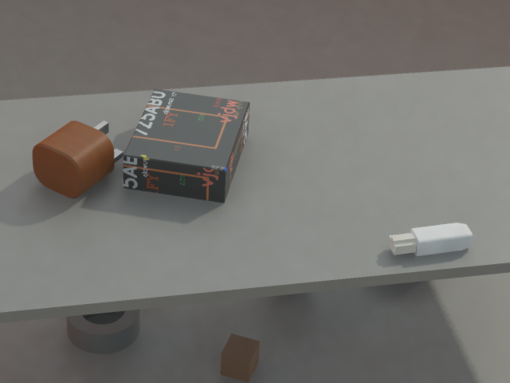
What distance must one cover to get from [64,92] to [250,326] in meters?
2.490

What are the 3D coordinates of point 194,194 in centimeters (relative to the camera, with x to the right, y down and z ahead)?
(-4.0, 0.2, 83.4)

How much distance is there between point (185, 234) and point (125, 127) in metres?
0.130

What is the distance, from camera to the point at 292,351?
913mm

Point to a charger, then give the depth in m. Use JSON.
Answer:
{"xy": [75, 158], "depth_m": 0.810}

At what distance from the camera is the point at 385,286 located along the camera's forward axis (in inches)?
38.42

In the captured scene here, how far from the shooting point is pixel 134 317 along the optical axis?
905 mm

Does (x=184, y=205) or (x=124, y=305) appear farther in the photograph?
(x=184, y=205)

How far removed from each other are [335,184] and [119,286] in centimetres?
17.9

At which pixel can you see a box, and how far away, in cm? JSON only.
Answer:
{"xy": [186, 145], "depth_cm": 83.8}

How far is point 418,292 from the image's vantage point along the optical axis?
0.972 meters

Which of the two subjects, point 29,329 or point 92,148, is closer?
point 92,148

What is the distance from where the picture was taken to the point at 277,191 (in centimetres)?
84.8

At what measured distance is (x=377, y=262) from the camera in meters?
0.793

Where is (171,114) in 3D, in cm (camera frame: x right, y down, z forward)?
(-5.7, -5.3, 86.7)

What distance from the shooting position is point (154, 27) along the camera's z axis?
3.650 meters

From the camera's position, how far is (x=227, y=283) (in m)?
0.769

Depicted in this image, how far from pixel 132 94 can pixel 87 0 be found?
289.8 centimetres

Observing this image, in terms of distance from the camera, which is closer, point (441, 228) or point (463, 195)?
point (441, 228)
